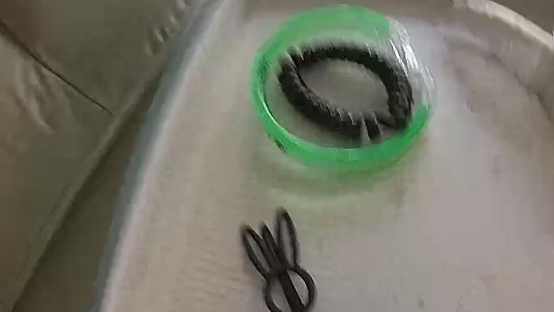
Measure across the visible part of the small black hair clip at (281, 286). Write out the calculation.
Real size ≈ 2.0 cm
Endpoints: (263, 294), (311, 275)
Size in the image = √((311 - 263)² + (294 - 275)²) = 52 px
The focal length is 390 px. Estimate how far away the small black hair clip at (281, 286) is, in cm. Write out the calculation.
Depth = focal length · real size / size in the image = 390 · 2.0 / 52 = 15.0 cm
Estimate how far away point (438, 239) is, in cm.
15.0
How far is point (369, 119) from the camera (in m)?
0.156
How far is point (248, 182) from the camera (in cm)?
16.2
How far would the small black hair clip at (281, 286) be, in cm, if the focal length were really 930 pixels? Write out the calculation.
Depth = focal length · real size / size in the image = 930 · 2.0 / 52 = 35.8 cm
